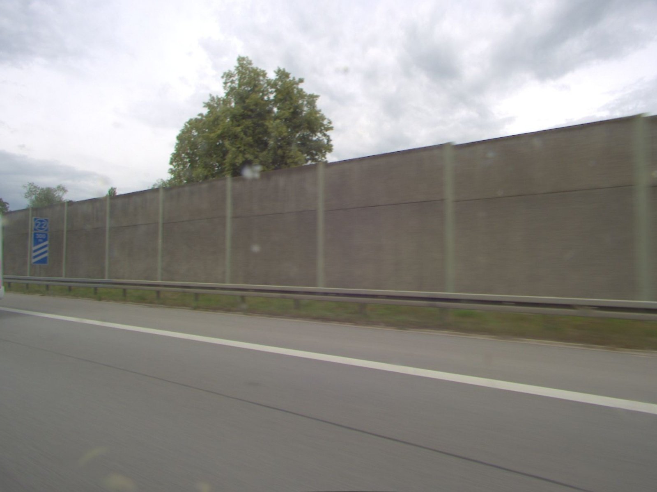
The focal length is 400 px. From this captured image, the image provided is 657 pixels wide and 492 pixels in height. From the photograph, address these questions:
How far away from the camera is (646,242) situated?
25.5 feet

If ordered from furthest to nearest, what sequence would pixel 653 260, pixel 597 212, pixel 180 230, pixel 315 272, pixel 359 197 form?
pixel 180 230
pixel 315 272
pixel 359 197
pixel 597 212
pixel 653 260

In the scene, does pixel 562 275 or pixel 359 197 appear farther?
pixel 359 197

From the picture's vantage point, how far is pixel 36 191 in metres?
48.9

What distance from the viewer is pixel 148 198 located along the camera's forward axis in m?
17.5

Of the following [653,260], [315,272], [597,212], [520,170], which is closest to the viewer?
[653,260]

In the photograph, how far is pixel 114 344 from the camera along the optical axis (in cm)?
710

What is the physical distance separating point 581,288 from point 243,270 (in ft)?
33.2

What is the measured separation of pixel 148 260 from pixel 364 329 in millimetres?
12304

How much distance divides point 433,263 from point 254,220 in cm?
642

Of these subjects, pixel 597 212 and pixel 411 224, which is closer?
pixel 597 212

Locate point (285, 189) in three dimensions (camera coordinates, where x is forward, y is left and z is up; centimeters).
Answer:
(1318, 139, 177)

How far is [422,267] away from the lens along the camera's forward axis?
34.2ft

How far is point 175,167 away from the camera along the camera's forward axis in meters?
39.8

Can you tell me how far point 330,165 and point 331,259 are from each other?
108 inches

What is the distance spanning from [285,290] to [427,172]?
4.75 m

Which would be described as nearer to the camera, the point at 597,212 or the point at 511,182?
the point at 597,212

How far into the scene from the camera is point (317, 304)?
11211 mm

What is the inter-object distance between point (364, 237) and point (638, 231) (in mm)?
6325

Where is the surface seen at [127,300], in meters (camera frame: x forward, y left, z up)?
(14.46, 7.03, -1.85)

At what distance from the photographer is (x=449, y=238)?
1003 centimetres

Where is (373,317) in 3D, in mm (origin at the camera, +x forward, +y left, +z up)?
(9191, -1037, -1574)

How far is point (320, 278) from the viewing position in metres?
12.2
